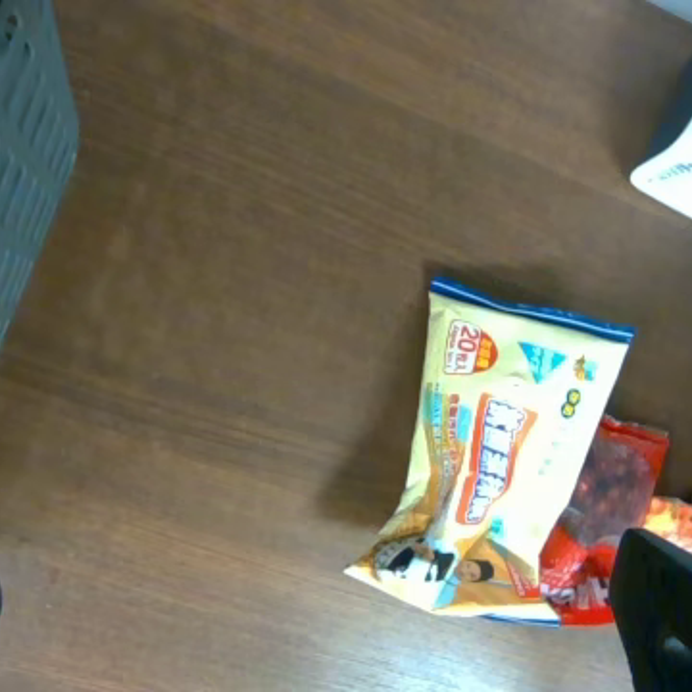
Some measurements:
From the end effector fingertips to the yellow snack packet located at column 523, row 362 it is 35 centimetres.
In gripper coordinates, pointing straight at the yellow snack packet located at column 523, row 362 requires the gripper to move down.
